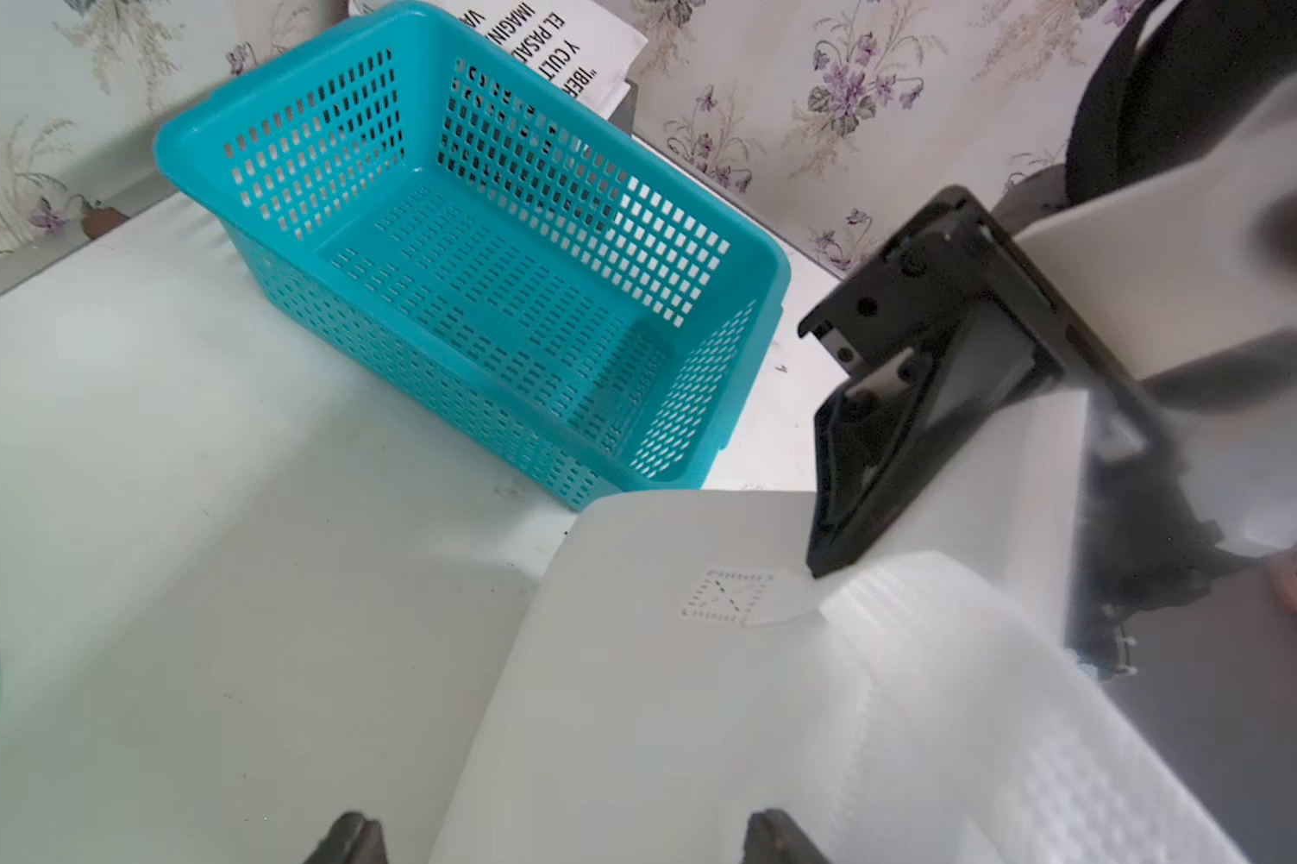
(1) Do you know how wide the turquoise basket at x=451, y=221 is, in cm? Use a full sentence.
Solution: The turquoise basket at x=451, y=221 measures 25.1 cm across.
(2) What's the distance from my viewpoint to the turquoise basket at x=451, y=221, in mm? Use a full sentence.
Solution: The range from the camera to the turquoise basket at x=451, y=221 is 499 mm.
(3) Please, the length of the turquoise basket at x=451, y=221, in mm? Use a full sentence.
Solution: Judging from the image, the turquoise basket at x=451, y=221 is about 357 mm long.
